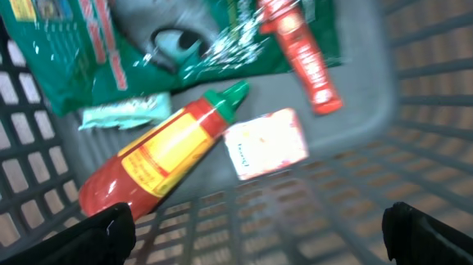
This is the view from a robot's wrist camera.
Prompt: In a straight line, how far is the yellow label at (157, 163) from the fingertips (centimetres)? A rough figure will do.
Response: Around 16 centimetres to the yellow label at (157, 163).

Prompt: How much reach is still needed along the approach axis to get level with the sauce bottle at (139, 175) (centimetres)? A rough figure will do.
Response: The sauce bottle at (139, 175) is 11 centimetres ahead.

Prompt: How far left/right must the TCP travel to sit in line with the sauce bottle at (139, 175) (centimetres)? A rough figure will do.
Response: About 10 centimetres left.

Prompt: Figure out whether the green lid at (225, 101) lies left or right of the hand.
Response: Hmm, left.

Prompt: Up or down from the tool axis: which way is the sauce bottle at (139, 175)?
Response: In the end effector's frame, pointing straight at the sauce bottle at (139, 175) requires the gripper to move down.

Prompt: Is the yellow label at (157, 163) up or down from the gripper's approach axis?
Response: For pointing at the yellow label at (157, 163), the required vertical shift in the gripper's frame is down.

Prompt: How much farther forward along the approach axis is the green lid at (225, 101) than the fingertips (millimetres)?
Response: 164 millimetres more.

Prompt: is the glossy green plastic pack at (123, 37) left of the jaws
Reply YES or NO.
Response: YES

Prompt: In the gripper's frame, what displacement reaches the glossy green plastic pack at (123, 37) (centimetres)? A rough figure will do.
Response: Go 11 centimetres left, 4 centimetres up and 16 centimetres forward.

